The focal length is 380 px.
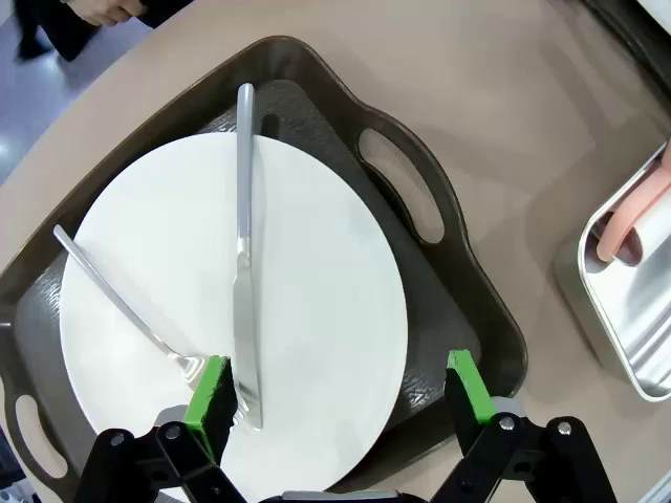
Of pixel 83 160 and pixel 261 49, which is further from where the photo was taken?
pixel 83 160

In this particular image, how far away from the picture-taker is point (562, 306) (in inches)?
8.74

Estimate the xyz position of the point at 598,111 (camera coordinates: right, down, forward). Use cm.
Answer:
(20.6, -11.4, 23.2)

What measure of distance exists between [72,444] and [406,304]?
12.18 inches

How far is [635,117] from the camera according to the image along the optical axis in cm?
22.7

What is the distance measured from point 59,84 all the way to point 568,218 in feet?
6.764

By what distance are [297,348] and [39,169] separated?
1.018 feet

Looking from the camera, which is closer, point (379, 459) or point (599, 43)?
point (379, 459)

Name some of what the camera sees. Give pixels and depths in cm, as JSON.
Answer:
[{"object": "knife", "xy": [242, 262], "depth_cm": 23.1}]

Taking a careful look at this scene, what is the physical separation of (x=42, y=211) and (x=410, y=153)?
32.6cm

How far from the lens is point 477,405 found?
0.354 feet

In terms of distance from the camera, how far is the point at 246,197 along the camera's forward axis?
0.754 feet

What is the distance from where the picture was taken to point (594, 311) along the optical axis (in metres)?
0.176

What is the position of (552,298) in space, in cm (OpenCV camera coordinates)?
(14.4, 2.7, 22.4)

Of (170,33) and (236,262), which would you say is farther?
(170,33)

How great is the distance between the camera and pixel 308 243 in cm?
22.6

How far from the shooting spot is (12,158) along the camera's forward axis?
4.513 ft

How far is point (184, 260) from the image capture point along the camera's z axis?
0.240 m
